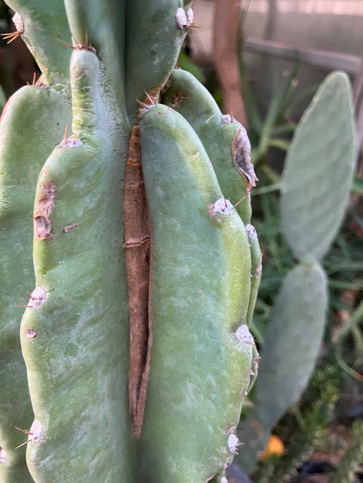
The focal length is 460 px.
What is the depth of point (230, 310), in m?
0.177
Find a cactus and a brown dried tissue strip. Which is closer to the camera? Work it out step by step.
Cactus: at (309, 246), depth ~ 35.5 cm
Brown dried tissue strip: at (138, 273), depth ~ 20.1 cm
Comparison: 20.1 < 35.5
Closer: brown dried tissue strip
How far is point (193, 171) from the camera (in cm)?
17.1
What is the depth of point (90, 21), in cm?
15.9
